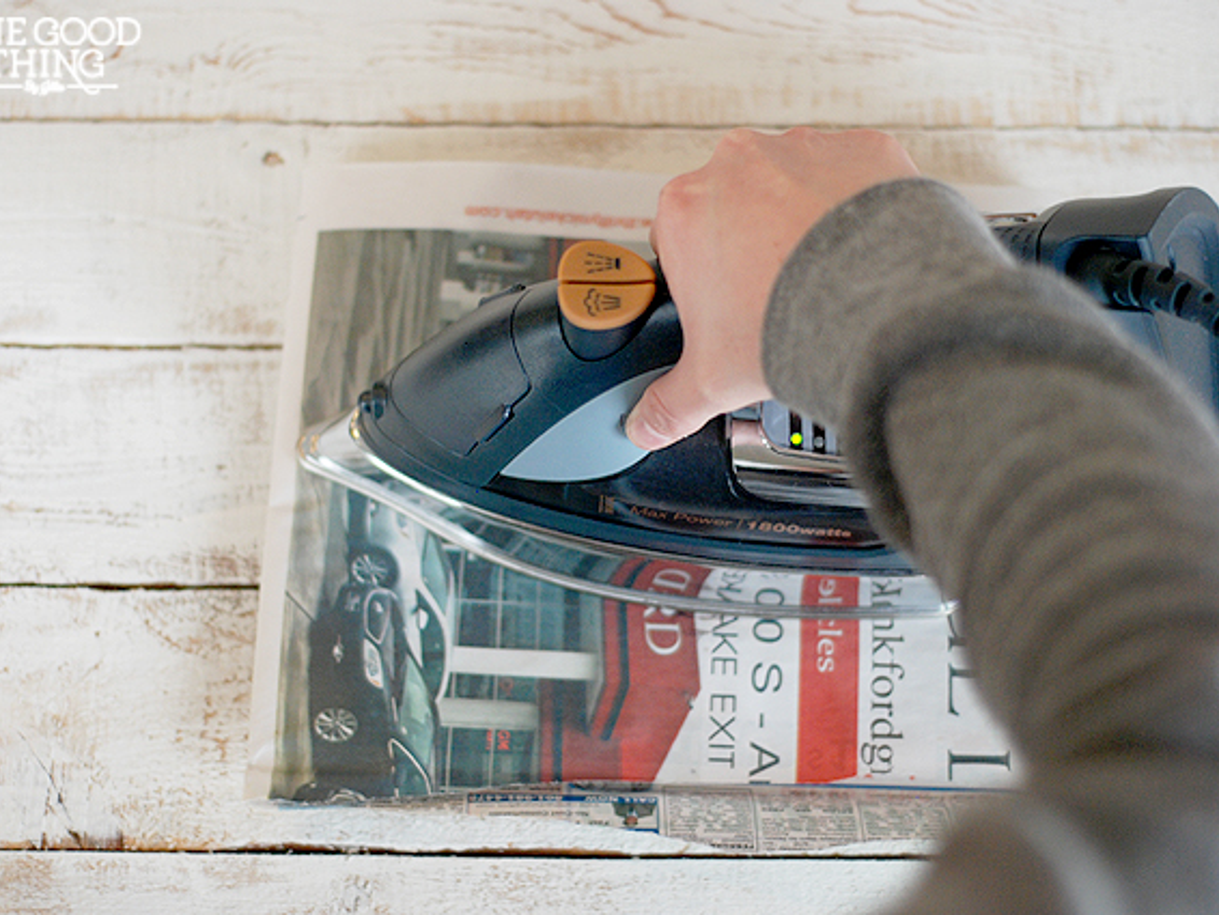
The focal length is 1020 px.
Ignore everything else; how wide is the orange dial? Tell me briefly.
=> 2.6 cm, roughly.
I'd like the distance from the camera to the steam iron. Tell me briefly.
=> Roughly 33.4 cm from the viewpoint.
